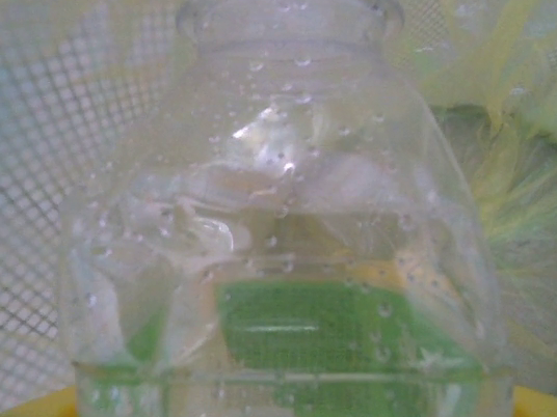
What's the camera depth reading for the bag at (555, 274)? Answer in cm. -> 23.6 cm
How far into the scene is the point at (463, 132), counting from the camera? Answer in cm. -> 24.0 cm
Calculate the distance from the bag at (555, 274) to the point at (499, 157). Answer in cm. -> 7.7 cm
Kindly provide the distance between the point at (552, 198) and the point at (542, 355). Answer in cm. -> 9.3 cm
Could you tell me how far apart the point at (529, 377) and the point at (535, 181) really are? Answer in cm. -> 11.7 cm
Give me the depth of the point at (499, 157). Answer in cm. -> 24.1 cm
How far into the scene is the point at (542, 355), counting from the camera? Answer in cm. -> 23.4 cm
